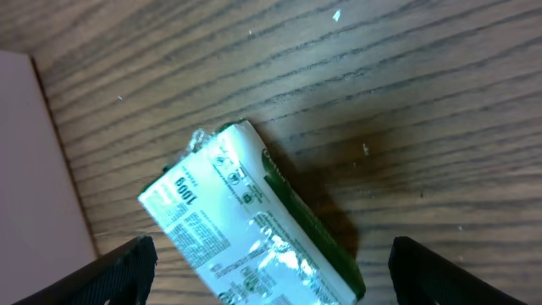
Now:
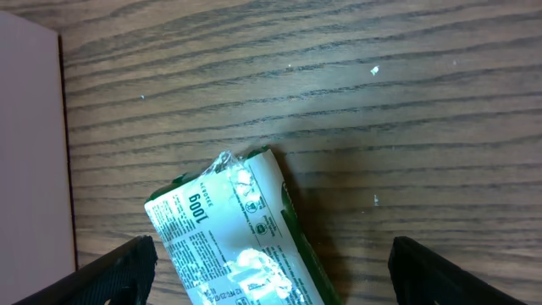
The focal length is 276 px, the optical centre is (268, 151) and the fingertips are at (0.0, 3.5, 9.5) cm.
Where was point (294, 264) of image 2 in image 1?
[287, 226]
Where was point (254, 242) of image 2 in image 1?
[244, 212]
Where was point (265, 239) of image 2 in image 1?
[254, 207]
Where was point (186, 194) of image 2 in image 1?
[172, 180]
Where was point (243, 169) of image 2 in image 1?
[218, 144]
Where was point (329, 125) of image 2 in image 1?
[302, 84]
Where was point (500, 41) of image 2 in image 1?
out of view
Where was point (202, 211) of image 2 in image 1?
[190, 192]
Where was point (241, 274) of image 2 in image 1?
[240, 245]
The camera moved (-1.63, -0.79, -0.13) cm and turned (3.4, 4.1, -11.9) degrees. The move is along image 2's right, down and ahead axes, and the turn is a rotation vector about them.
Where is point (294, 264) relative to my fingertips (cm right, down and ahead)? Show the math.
Same point in image 1: (287, 226)
Lens distortion: small
Corrected for the turn = (287, 226) rotated by (-3.4, -4.1, 11.9) degrees = (250, 244)
Parallax in x = 250 - 294 = -44 px
Pixels from centre = 250 - 268 = -18 px
Depth = (focal length * move right - pixels from centre * move ahead) / parallax = (276 * (-1.63) - (-18) * (-0.13)) / (-44) = (-449.88 - 2.34) / (-44) = -452.22 / (-44) = 10.3 cm
Right of the camera = (x - centre x) * depth / focal length = (294 - 268) * 10.3 / 276 = 1.0 cm
Down from the camera = (y - centre y) * depth / focal length = (264 - 151) * 10.3 / 276 = 4.2 cm
From the fingertips = (right, down, depth) - fingertips = (1.0, 4.2, 10.3) - (0.0, 3.5, 9.5) = (1.0, 0.7, 0.8) cm
Between the fingers? maybe
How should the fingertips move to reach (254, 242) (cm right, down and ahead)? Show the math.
Same point in image 1: (244, 212)
Lens distortion: small
Corrected for the turn = (244, 212) rotated by (-3.4, -4.1, 11.9) degrees = (209, 222)
Parallax in x = 209 - 254 = -45 px
Pixels from centre = 209 - 268 = -59 px
Depth = (focal length * move right - pixels from centre * move ahead) / parallax = (276 * (-1.63) - (-59) * (-0.13)) / (-45) = (-449.88 - 7.67) / (-45) = -457.55 / (-45) = 10.2 cm
Right of the camera = (x - centre x) * depth / focal length = (254 - 268) * 10.2 / 276 = -0.5 cm
Down from the camera = (y - centre y) * depth / focal length = (242 - 151) * 10.2 / 276 = 3.4 cm
From the fingertips = (right, down, depth) - fingertips = (-0.5, 3.4, 10.2) - (0.0, 3.5, 9.5) = (-0.5, -0.1, 0.7) cm
Between the fingers? maybe
